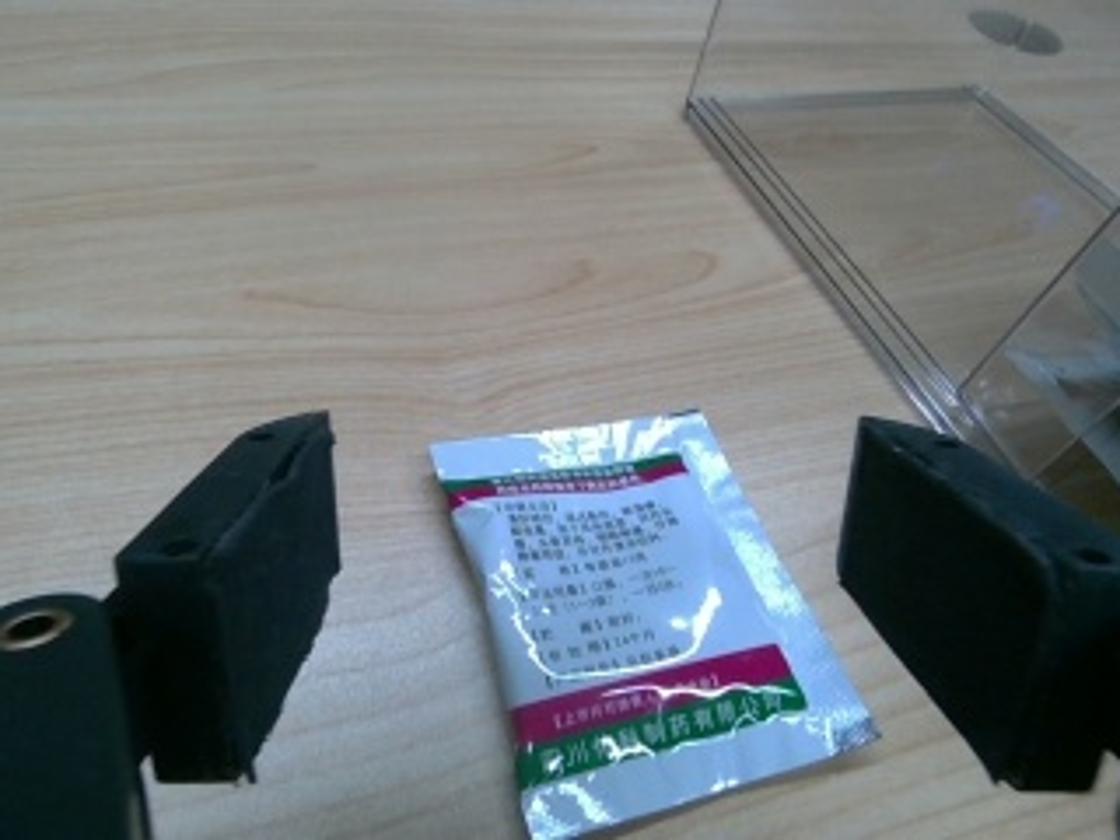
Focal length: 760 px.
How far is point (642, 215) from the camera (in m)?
0.25
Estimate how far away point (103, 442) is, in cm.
16.9
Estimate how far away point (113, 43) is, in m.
0.27
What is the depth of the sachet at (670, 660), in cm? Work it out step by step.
Actual span ~ 8.4 cm
Opposite edges: (610, 424), (706, 797)
Apparent span = sqrt((706 - 610)**2 + (797 - 424)**2) = 385 px
Depth = focal length * actual span / apparent span = 760 * 8.4 / 385 = 16.6 cm
